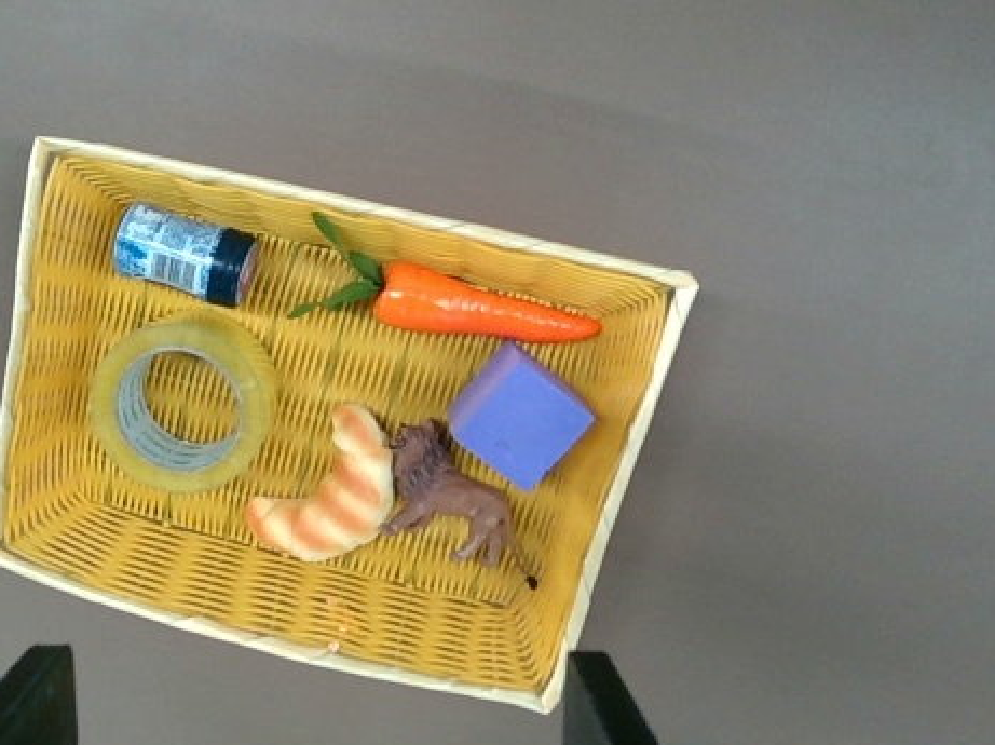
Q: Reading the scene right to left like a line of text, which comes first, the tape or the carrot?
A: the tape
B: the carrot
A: B
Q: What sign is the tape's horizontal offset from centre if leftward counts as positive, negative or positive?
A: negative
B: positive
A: B
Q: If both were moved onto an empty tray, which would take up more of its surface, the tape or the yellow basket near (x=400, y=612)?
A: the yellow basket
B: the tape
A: A
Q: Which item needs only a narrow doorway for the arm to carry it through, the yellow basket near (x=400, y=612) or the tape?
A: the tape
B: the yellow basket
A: A
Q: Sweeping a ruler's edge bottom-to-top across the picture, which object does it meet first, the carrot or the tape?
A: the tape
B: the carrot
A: A
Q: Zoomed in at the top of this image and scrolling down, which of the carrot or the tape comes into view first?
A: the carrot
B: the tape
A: A
